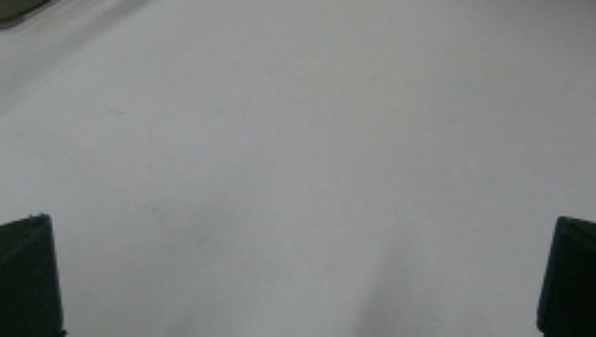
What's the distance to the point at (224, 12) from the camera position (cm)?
23.1

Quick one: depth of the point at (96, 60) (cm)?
19.1

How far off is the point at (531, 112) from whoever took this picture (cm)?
22.9

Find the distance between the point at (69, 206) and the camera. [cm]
14.5

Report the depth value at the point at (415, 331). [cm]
14.3

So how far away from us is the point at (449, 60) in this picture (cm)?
24.4

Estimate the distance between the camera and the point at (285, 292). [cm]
14.2

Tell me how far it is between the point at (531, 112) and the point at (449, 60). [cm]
4.4

